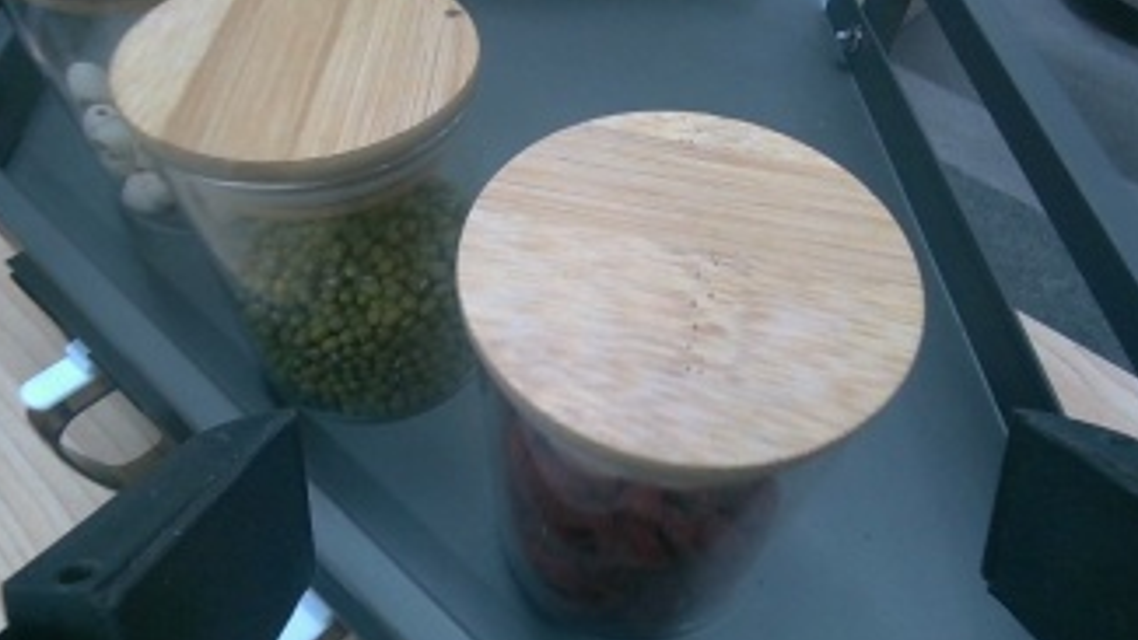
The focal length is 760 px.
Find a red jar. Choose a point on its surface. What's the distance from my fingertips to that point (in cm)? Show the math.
Where the fingertips would meet: pixel (640, 433), depth ≈ 11.2 cm
Red jar: pixel (691, 285), depth ≈ 10.4 cm
Forward = object depth - fingertip depth = 10.4 - 11.2 = -0.8 cm
Right of the fingertips ≈ 0.6 cm
Down from the fingertips ≈ -2.1 cm
Distance = √(forward² + right² + down²) = √((-0.8)² + 0.6² + (-2.1)²) = 2.3 cm
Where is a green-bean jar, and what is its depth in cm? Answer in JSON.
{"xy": [348, 299], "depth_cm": 15.0}
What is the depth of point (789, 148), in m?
0.121
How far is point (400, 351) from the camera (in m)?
0.165
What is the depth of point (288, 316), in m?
0.154
